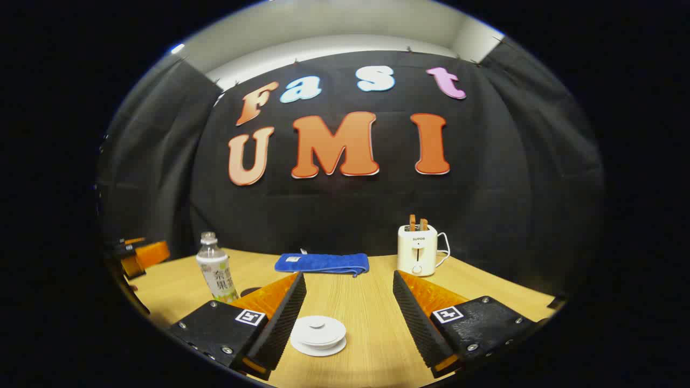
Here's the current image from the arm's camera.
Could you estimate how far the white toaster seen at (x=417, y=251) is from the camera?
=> 18.2 inches
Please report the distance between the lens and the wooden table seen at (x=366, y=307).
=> 12.1 inches
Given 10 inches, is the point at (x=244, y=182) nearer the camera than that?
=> no
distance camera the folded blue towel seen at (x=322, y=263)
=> 21.6 inches
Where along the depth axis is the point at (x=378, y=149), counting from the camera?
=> 27.7 inches
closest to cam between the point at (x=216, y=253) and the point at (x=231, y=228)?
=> the point at (x=216, y=253)
